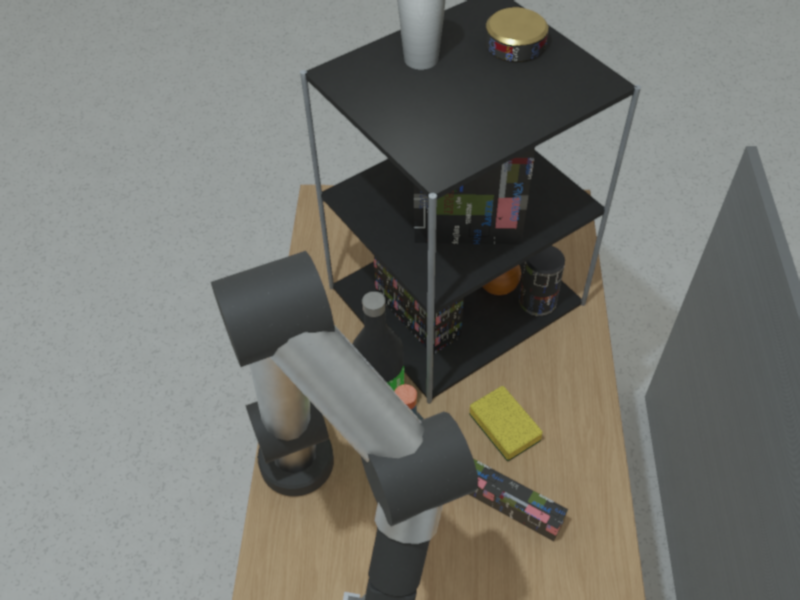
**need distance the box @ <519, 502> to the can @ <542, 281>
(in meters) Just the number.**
0.37

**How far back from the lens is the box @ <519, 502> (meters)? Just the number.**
1.22

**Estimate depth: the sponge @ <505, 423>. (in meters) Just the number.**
1.32

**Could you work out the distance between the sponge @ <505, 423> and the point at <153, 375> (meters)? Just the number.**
1.36

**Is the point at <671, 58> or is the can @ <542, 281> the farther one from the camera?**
point at <671, 58>

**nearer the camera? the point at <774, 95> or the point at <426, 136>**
point at <426, 136>

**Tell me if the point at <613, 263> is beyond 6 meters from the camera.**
no

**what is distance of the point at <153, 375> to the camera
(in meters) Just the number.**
2.37

